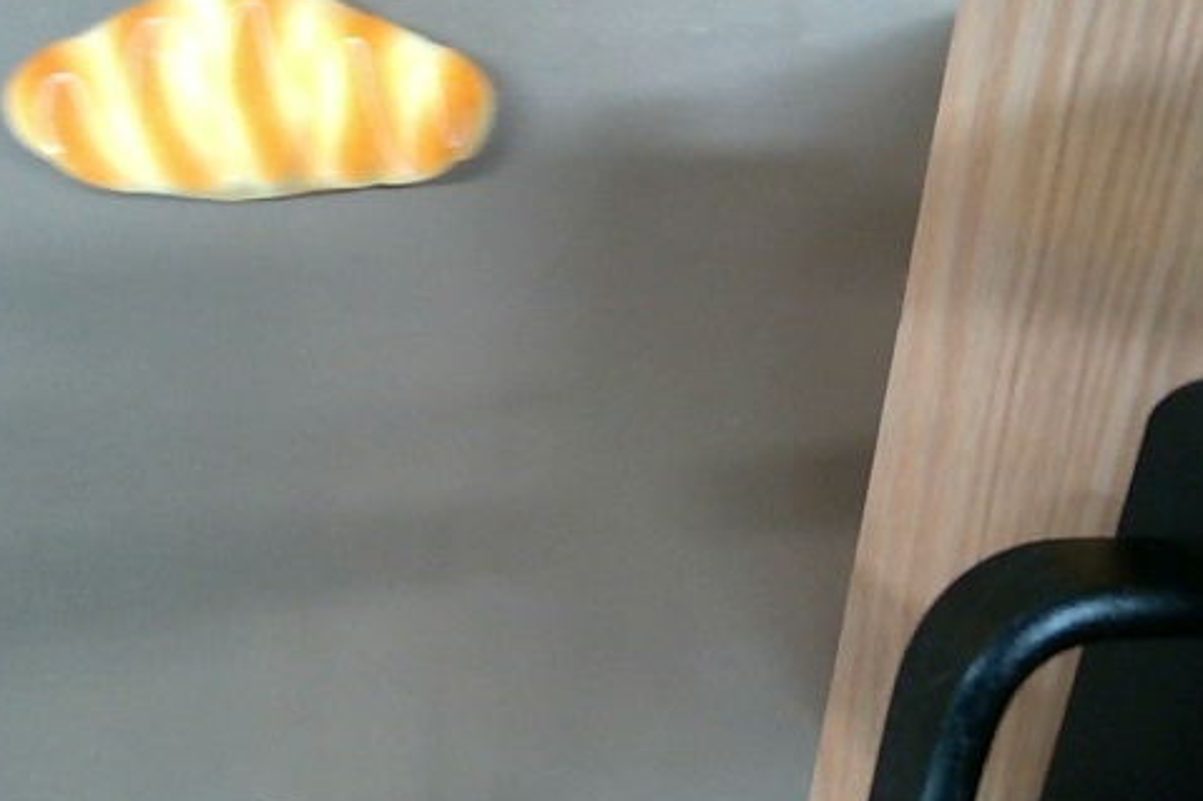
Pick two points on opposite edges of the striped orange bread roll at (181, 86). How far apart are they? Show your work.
True size ≈ 13.7 cm
Edges: (6, 86), (490, 86)
Apparent size = 490 - 6 = 484 px
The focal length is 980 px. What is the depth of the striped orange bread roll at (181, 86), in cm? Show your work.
Depth = focal length · true size / apparent size = 980 · 13.7 / 484 = 27.7 cm
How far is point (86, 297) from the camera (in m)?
0.324
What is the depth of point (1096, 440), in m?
0.148
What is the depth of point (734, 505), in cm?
39.3
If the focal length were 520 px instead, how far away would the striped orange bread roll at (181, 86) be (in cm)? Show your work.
Depth = focal length · true size / apparent size = 520 · 13.7 / 484 = 14.7 cm
